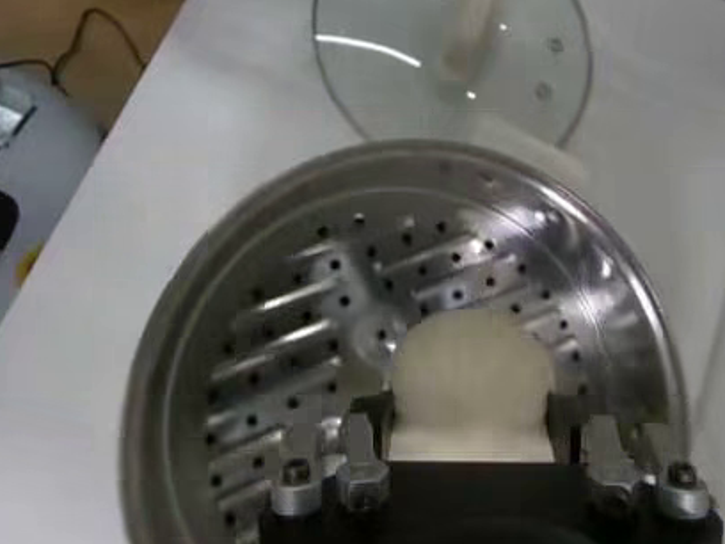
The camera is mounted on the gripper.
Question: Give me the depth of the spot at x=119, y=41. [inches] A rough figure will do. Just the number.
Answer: 50

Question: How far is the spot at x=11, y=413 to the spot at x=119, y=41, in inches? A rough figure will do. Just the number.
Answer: 39

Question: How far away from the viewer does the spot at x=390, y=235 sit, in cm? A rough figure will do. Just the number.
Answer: 36

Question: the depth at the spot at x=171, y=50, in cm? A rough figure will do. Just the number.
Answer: 53

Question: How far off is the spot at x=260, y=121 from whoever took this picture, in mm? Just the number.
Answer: 527

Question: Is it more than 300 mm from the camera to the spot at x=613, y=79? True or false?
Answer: true

